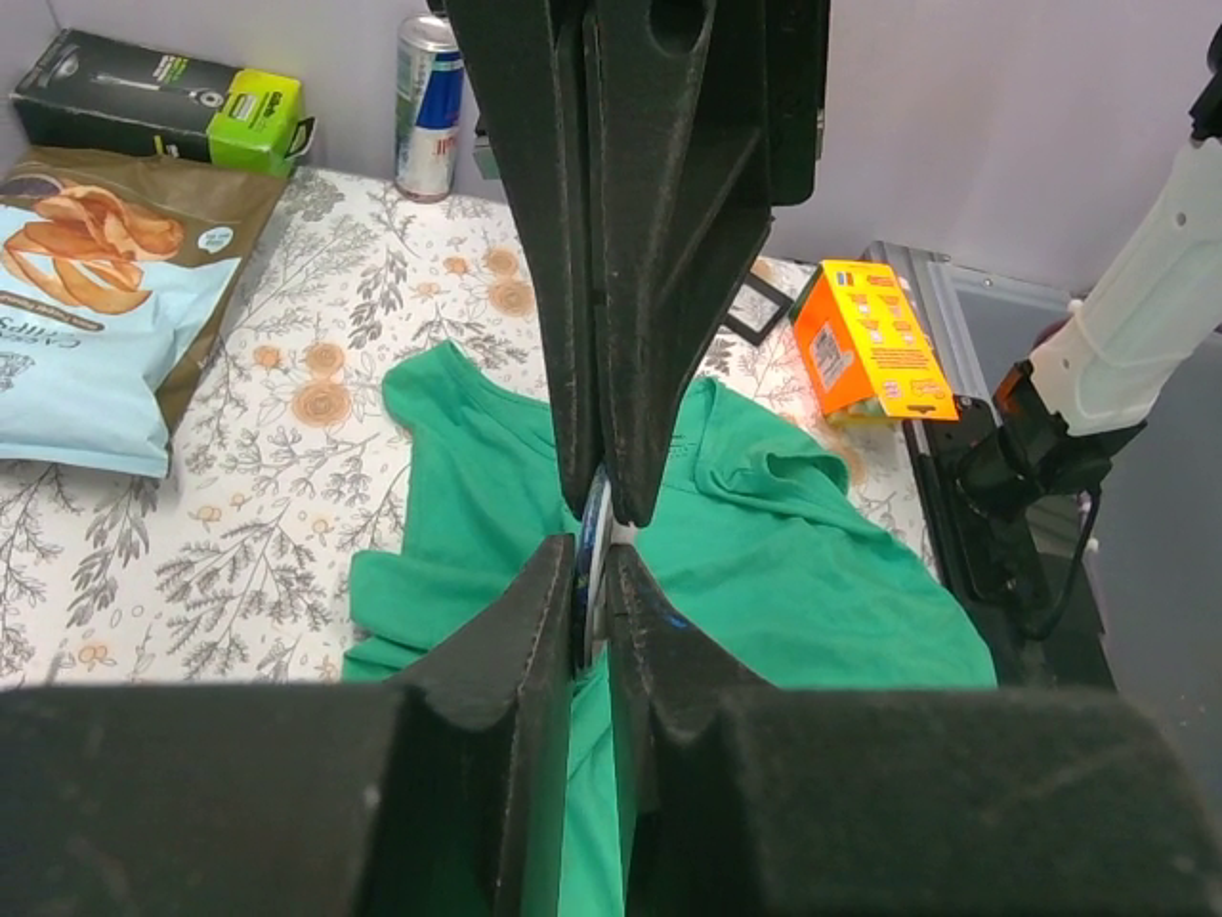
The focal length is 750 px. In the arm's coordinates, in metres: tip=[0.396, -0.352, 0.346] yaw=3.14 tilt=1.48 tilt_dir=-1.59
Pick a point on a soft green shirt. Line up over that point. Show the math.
Soft green shirt: pixel (757, 545)
Spot straight below the gripper: (589, 555)
Offset right in the picture ≈ 0.179 m
Offset up in the picture ≈ 0.180 m
Picture right, in the arm's axes = (cos(yaw), sin(yaw)) = (cos(3.14), sin(3.14)) = (-1.000, 0.002)
Picture up, in the arm's axes = (-sin(yaw), cos(yaw)) = (-0.002, -1.000)
Move = offset right × picture right + offset up × picture up = 0.179 × (-1.000, 0.002) + 0.180 × (-0.002, -1.000) = (-0.179, -0.180) m
Goal = tip + move = (0.396, -0.352) + (-0.179, -0.180) = (0.217, -0.532) m
Length of the move = √((-0.179)² + (-0.180)²) = 0.254 m
Lined up to begin with (within 0.02 m)? 0.254 ≥ 0.02, so no
